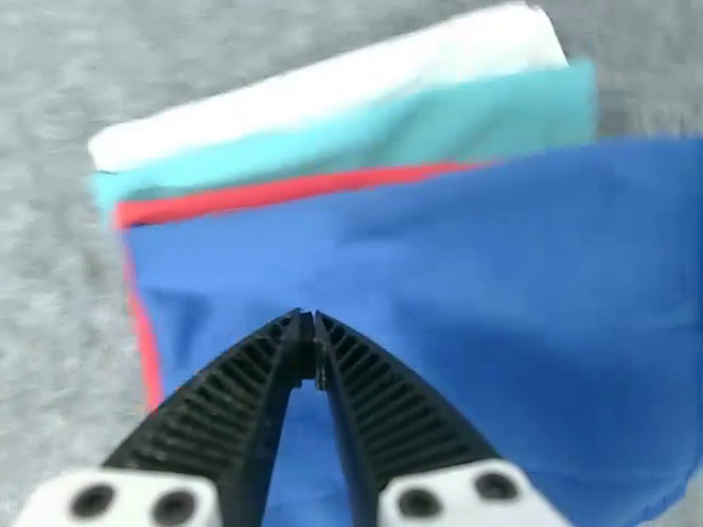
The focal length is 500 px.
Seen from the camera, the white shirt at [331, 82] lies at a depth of 18.4 cm.
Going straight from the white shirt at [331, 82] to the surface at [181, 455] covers 14.1 cm.
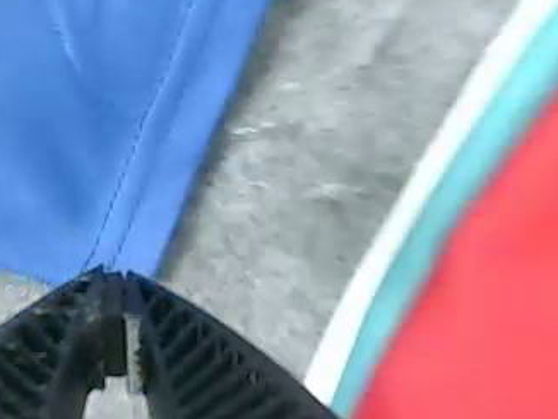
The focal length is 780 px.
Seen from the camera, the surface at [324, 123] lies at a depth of 19.6 cm.
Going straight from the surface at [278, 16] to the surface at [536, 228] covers 7.5 cm.
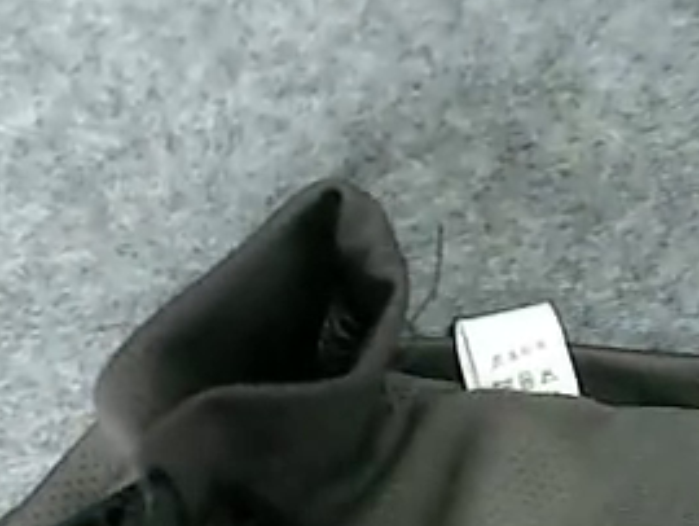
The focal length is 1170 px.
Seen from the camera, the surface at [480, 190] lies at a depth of 15.6 cm.
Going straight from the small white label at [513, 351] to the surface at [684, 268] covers 2.6 cm.
